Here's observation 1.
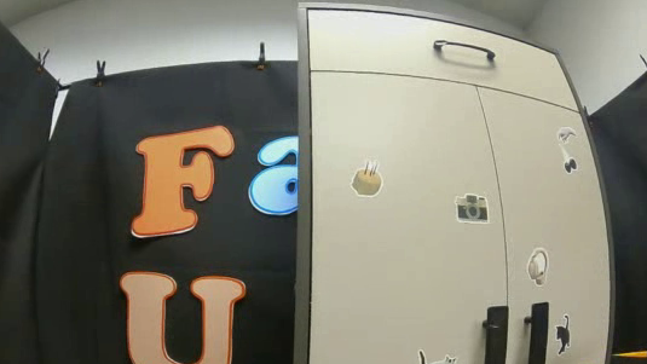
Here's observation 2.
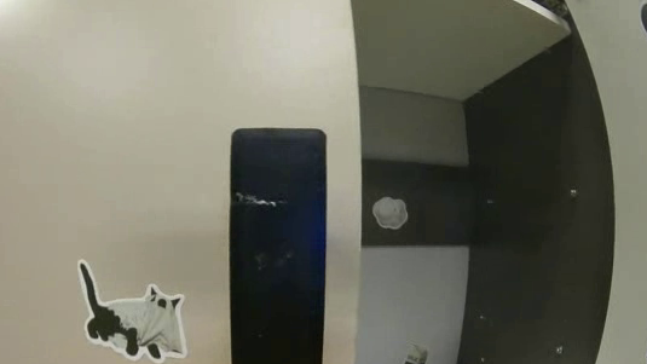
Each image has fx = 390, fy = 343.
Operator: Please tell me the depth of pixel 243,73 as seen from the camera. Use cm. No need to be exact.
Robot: around 16 cm
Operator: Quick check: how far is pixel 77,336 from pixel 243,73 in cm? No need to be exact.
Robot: around 15 cm
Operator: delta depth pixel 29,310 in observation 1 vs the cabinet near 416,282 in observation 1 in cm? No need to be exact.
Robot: around 33 cm
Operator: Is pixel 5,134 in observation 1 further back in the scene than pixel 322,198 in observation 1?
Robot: yes
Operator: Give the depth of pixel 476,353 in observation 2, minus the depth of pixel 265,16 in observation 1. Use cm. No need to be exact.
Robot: -142 cm
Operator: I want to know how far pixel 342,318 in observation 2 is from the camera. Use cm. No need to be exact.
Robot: around 15 cm
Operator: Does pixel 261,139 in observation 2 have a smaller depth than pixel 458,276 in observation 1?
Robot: yes
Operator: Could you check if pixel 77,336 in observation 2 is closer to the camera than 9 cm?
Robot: no
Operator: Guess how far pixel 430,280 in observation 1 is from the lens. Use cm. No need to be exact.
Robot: around 41 cm
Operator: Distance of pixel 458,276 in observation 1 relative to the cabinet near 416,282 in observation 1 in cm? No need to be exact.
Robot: around 5 cm
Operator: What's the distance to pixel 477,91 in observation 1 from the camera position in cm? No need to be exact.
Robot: around 53 cm
